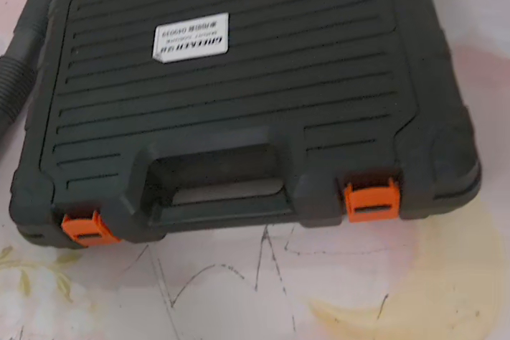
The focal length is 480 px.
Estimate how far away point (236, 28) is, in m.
0.422
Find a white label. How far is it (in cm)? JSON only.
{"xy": [196, 38], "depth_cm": 43.1}
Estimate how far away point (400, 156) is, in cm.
32.2
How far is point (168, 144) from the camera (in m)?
0.390
